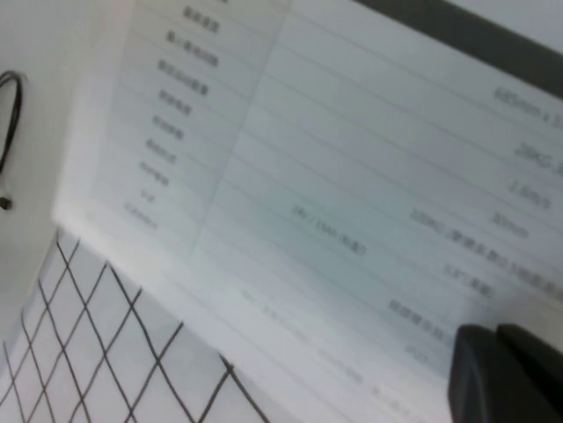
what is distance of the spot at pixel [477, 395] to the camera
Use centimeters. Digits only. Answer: 9.7
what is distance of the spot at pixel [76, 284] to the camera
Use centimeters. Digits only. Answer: 41.5
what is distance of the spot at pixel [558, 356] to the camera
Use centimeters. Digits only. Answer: 10.0
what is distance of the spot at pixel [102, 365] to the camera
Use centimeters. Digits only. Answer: 36.5
